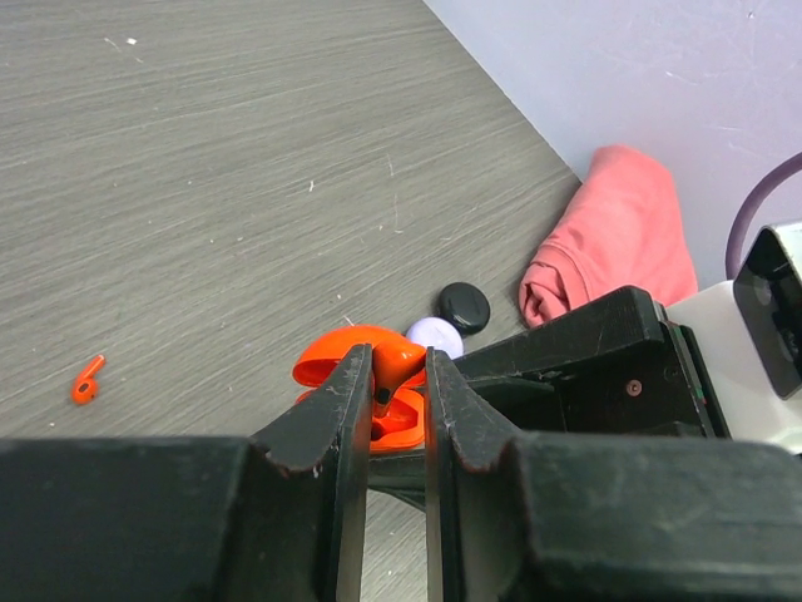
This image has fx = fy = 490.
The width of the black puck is 49mm.
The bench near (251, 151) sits 435mm from the camera.
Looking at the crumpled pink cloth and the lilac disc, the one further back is the crumpled pink cloth.
